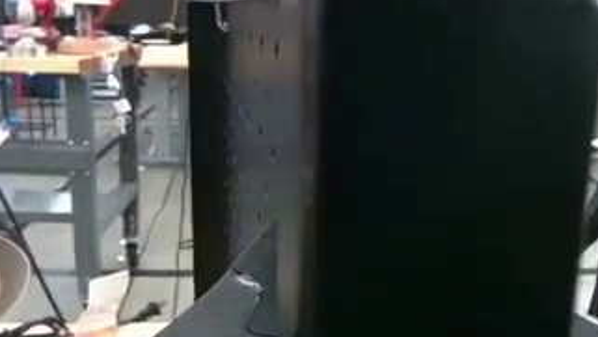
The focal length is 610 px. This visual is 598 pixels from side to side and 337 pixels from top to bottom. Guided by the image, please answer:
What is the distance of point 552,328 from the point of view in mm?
62

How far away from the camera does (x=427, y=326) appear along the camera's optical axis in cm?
6.2

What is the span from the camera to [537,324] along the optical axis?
62 millimetres

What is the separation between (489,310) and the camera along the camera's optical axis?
0.205 feet

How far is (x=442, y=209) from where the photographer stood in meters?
0.060

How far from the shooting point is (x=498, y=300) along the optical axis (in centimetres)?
6.2

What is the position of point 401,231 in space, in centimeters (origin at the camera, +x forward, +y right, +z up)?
(6.0, 1.0, -0.6)

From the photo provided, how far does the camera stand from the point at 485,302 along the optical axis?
0.062 metres

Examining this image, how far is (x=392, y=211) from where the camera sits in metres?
0.060

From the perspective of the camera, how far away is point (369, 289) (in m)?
0.061
